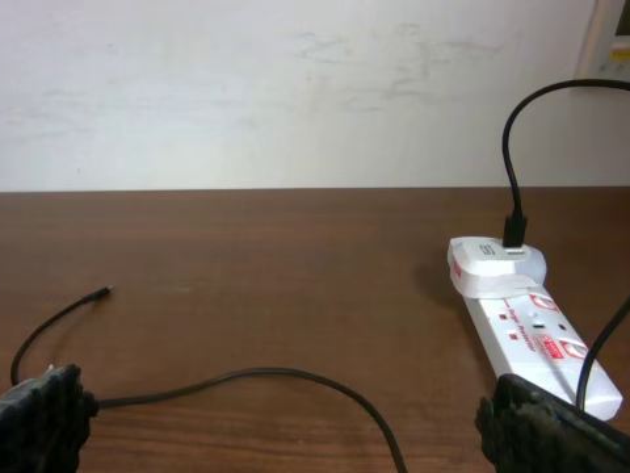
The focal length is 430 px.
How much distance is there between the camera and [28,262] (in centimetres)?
46.0

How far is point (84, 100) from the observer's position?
567mm

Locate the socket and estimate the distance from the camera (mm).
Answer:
[525,322], 334 mm

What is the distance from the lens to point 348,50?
1.770ft

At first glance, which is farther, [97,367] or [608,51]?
[608,51]

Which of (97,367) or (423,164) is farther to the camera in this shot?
(423,164)

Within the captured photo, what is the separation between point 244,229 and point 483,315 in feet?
0.955

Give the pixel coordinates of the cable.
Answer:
(268, 372)

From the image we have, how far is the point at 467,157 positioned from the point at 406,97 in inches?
4.91

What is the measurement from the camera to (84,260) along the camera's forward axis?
0.462 metres

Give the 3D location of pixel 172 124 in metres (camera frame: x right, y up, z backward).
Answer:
(-0.200, 0.157, -0.584)

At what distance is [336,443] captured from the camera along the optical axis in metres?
0.272

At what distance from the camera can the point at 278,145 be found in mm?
600

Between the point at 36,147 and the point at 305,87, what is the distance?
40.4cm

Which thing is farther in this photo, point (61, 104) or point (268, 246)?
point (61, 104)

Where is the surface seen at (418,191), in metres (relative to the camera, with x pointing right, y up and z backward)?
(0.146, 0.065, -0.618)

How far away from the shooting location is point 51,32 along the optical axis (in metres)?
0.524

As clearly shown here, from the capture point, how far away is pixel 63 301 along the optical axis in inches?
15.67

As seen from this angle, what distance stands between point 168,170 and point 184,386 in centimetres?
39.1
